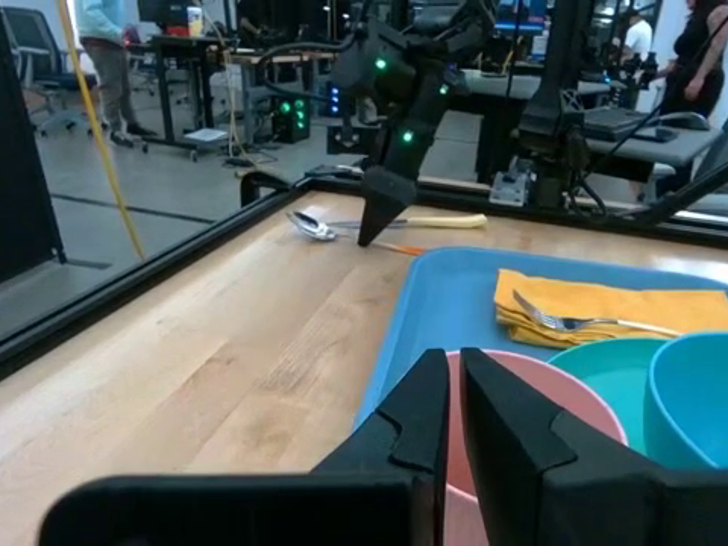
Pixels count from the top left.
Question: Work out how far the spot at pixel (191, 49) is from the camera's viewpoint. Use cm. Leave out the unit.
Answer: 351.5

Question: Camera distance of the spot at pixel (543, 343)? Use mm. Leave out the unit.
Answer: 408

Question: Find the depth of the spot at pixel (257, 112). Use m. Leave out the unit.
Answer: 3.649

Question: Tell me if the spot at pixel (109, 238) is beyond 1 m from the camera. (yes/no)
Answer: yes

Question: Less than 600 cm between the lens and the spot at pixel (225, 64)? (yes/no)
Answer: yes

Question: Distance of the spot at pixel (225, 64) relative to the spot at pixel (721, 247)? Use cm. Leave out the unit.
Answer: 352.8

